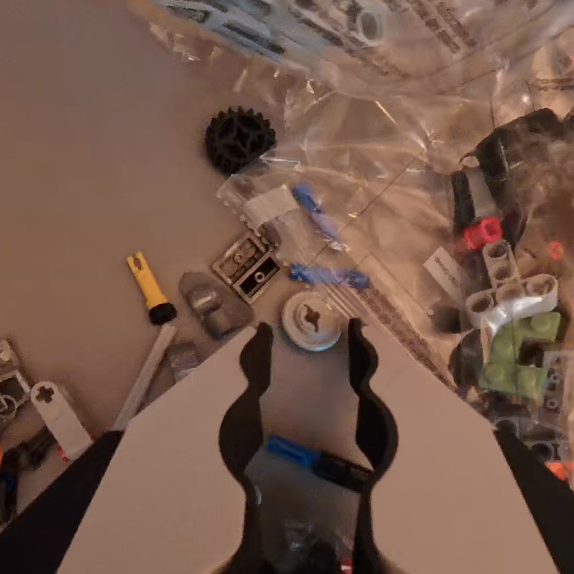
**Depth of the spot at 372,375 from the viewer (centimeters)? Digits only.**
10.8

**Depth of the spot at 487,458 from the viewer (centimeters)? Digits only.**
8.2

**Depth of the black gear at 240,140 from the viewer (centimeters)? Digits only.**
16.9

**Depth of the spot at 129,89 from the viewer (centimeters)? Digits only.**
17.4

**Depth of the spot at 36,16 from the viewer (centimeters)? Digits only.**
17.8

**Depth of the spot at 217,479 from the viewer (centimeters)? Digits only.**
7.9

